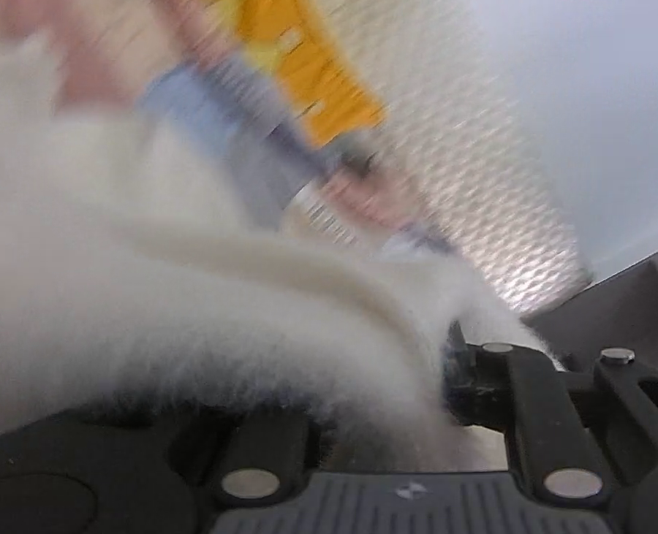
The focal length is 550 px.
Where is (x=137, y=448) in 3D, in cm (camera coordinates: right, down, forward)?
(-2.8, 2.6, 7.2)

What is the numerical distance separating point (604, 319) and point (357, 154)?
1180 millimetres

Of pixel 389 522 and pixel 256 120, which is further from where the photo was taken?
pixel 256 120

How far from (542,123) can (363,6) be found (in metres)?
0.67

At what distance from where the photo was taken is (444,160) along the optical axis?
58.92 inches

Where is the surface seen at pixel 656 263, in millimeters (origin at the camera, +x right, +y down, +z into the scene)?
(1164, 15, 1720)

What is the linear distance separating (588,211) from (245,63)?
1.30 meters

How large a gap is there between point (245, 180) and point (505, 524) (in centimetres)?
86.3

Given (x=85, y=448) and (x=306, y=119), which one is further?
(x=306, y=119)

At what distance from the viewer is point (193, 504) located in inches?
2.41

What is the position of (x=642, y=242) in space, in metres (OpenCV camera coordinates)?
(1.138, -0.064, 1.778)

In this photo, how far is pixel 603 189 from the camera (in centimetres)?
166.4

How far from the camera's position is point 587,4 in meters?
1.33

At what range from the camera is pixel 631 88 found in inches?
57.58

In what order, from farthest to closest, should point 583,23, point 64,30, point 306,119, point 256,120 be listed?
point 583,23 → point 306,119 → point 256,120 → point 64,30

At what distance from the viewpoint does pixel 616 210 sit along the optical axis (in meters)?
1.71

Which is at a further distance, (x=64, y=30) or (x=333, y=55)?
(x=333, y=55)

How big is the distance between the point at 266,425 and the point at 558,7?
5.280 feet

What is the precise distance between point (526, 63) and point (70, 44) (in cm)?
128.6

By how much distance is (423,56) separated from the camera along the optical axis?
134.4 centimetres

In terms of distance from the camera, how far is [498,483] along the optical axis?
63mm

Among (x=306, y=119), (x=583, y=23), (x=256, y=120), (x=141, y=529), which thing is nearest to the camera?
(x=141, y=529)

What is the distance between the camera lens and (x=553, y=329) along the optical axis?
1.91 metres
